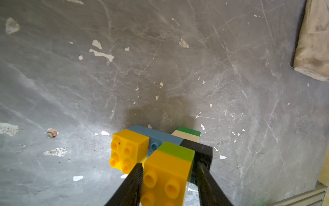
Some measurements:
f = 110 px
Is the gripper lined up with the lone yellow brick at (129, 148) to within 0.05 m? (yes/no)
yes
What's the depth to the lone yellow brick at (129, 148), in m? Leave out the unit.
0.107
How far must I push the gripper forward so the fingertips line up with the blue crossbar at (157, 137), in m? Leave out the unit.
0.031
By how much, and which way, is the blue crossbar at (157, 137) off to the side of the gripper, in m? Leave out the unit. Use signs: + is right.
-0.013
